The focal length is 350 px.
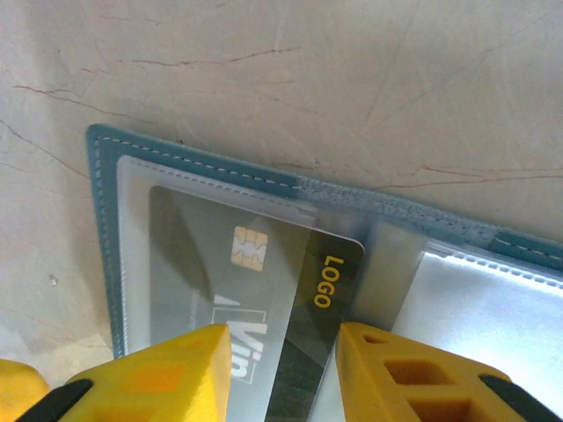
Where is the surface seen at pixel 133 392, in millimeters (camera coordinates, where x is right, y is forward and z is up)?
(-25, 61, -32)

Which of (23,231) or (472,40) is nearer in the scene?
(472,40)

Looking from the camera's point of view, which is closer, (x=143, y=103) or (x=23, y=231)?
(x=143, y=103)

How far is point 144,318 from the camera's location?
10.7 cm

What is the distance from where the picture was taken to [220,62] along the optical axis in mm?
81

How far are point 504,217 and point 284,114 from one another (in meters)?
0.053

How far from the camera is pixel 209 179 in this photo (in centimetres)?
8.2

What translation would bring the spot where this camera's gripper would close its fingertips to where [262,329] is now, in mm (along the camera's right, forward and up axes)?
(-6, 0, 4)

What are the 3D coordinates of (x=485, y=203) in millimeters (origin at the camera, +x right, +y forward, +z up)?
(44, 73, 2)

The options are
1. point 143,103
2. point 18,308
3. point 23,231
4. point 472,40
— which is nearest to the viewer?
point 472,40

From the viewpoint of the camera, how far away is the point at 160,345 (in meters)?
0.078

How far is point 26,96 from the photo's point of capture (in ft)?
0.340

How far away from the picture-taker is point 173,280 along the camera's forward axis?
97mm

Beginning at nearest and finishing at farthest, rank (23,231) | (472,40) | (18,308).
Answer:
1. (472,40)
2. (23,231)
3. (18,308)

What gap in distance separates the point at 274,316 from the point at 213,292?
0.059 ft

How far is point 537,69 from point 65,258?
0.147 meters

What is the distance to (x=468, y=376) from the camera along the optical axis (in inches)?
2.45

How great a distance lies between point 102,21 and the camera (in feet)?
0.283

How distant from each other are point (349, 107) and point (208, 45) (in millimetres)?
36

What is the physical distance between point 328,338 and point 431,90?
2.43 inches

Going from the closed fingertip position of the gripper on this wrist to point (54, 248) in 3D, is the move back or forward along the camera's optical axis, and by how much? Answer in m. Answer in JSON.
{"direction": "forward", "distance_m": 0.034}

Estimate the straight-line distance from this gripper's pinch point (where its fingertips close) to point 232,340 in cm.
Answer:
1.5

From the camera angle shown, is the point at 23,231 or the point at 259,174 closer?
the point at 259,174

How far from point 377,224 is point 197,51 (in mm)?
58

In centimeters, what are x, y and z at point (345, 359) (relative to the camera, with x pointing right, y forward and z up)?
(1.6, 8.1, -3.4)

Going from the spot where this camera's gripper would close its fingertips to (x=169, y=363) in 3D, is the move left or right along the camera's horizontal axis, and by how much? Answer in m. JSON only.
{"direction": "left", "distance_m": 0.024}

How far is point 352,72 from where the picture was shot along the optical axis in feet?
0.237
